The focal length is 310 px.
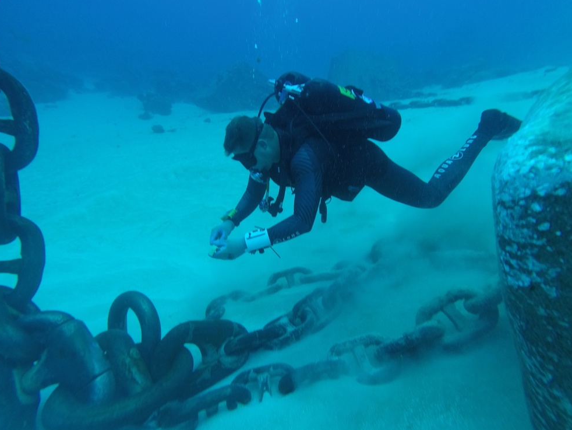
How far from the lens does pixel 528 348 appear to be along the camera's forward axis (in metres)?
1.20

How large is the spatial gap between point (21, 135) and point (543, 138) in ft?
13.2

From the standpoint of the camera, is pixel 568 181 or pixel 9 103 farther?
pixel 9 103

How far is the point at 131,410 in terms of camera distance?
2.11m

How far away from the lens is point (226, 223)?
3.28 metres

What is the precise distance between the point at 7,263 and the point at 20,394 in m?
1.18

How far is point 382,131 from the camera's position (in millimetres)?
3171

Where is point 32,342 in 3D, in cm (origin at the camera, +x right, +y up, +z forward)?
(-193, -97, 235)

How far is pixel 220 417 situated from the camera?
7.11ft

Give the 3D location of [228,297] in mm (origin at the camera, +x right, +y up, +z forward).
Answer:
(-734, -1058, 3962)

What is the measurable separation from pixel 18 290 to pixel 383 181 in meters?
3.66

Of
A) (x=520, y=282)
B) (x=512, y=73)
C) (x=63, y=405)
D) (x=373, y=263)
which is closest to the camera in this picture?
(x=520, y=282)

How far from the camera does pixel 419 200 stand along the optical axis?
3.73 metres

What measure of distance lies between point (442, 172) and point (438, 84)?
22.3 metres

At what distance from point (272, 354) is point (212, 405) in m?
0.67

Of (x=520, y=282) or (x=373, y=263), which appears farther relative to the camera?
(x=373, y=263)

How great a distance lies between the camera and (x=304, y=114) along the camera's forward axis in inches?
116

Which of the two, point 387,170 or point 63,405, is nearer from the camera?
point 63,405

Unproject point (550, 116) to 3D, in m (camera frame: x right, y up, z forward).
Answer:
(1.02, 0.38, 1.19)

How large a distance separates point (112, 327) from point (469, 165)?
4469mm

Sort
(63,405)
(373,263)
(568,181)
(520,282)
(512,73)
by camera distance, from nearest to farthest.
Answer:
(568,181) → (520,282) → (63,405) → (373,263) → (512,73)

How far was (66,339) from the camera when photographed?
7.52 ft

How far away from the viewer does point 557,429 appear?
1.13 metres
